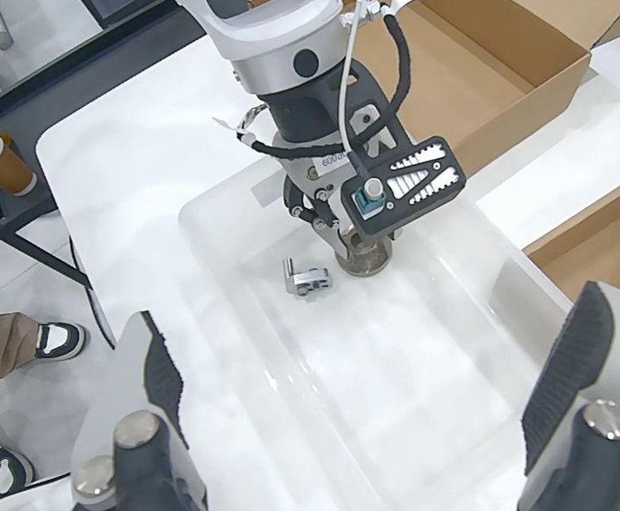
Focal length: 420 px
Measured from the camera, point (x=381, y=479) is 320 mm away.
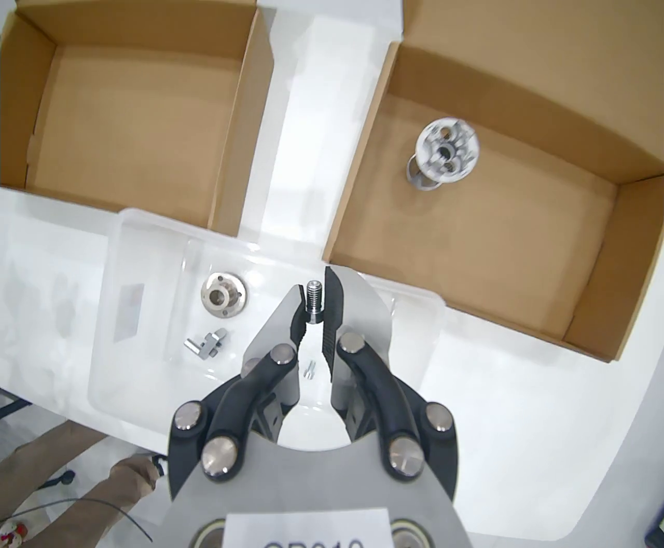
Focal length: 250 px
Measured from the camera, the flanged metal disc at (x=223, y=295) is 299 mm away.
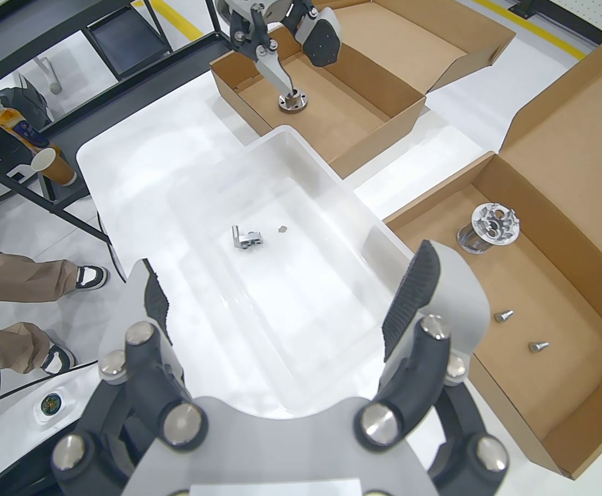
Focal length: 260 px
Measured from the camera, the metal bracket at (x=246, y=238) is 379 mm away.
